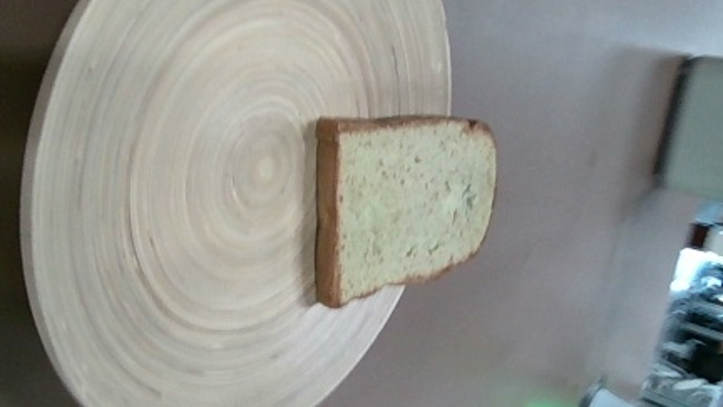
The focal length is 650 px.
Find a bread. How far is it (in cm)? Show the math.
Pixel: (405, 183)
Opposite edges: (404, 283), (407, 117)
Size in pixels = sqrt((407 - 404)**2 + (283 - 117)**2) = 166 px
Physical size ~ 10.8 cm
Distance = focal length * physical size / size in pixels = 650 * 10.8 / 166 = 42.3 cm
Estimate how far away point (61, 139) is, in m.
0.226
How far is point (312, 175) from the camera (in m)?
0.389
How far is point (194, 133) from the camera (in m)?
0.310
